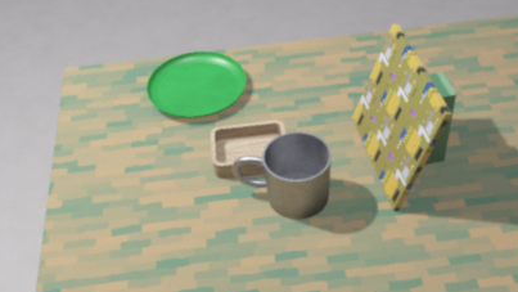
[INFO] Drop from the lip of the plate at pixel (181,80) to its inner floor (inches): 0.4
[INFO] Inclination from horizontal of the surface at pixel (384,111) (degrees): 72
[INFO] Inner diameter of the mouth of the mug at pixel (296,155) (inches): 3.1
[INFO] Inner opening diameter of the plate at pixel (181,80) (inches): 5.7
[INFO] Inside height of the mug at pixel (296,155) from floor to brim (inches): 2.7
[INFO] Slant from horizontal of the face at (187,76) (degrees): 0
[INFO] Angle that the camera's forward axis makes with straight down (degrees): 45
